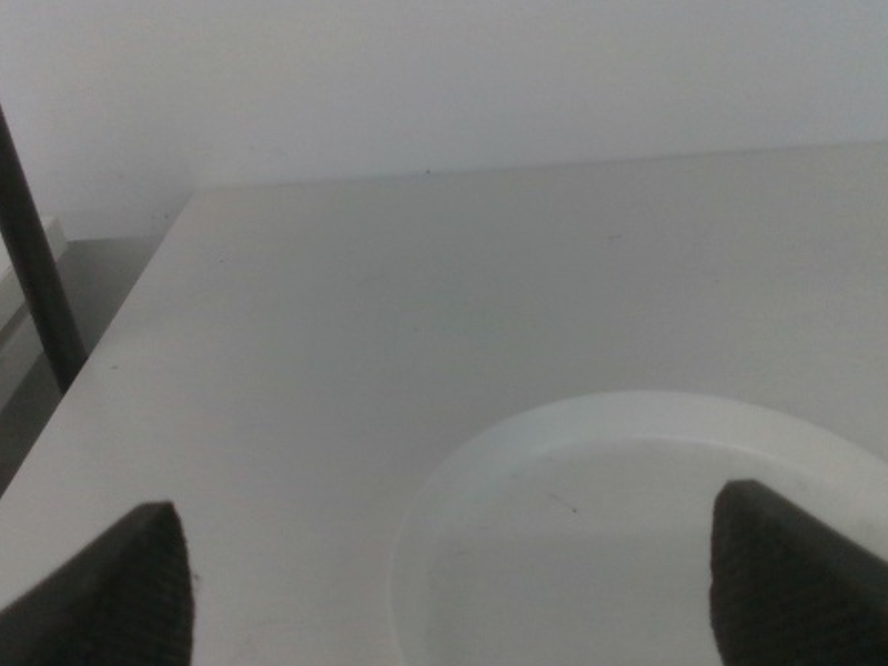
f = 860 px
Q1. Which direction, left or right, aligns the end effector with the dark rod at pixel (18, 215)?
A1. left

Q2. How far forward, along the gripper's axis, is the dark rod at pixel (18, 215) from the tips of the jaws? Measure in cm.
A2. 29.2

